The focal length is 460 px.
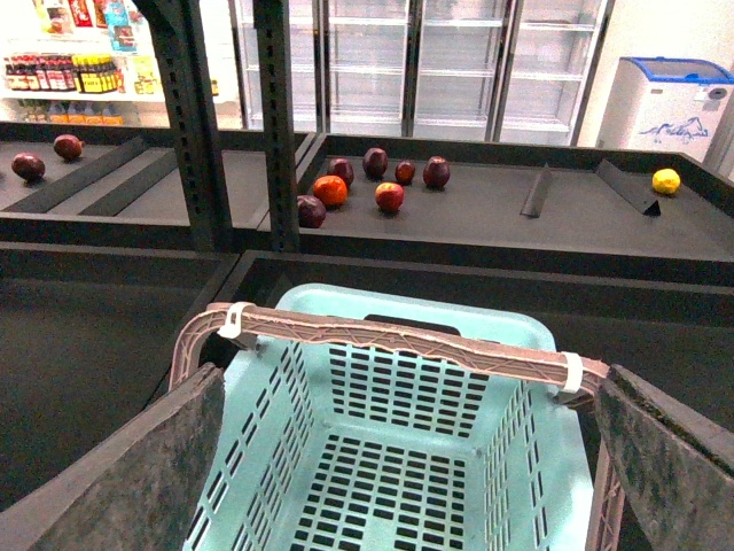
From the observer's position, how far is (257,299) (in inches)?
31.53

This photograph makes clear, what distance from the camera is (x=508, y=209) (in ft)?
4.008

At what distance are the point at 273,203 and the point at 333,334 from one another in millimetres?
541

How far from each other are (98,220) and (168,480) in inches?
39.63

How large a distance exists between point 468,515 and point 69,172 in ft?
4.784

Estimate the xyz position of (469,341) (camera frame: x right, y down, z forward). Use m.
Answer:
(0.062, 0.037, 0.277)

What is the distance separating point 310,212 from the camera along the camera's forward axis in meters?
1.021

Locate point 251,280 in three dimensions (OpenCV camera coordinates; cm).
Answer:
(-20.0, 0.0, 79.7)

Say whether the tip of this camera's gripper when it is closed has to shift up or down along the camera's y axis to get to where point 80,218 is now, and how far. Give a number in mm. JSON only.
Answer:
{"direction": "up", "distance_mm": 149}

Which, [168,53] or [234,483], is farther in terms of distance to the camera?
[168,53]

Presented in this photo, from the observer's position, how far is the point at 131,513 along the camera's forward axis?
0.220ft

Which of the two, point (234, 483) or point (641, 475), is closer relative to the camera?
point (641, 475)

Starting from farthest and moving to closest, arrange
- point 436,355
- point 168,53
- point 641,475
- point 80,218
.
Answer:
point 80,218
point 168,53
point 436,355
point 641,475

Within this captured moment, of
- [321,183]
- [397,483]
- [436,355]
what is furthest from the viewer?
[321,183]

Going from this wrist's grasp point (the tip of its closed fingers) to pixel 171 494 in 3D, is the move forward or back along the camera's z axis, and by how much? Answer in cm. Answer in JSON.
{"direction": "back", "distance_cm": 2.4}

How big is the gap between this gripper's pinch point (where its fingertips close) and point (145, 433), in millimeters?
53

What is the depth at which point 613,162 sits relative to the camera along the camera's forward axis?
4.857ft

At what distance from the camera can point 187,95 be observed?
2.303 ft

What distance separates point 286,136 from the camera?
0.725 metres

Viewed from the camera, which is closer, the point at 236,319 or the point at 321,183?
the point at 236,319

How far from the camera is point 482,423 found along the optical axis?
20.94 inches

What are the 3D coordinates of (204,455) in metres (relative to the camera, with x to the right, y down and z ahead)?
(-0.032, 0.034, 0.090)

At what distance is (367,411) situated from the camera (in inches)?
22.21

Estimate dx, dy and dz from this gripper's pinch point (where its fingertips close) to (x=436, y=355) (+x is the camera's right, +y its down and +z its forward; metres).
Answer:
(0.034, 0.024, 0.179)

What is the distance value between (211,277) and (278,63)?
0.358 metres

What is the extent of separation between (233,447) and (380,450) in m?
0.232

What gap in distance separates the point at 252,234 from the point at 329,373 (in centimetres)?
45.5
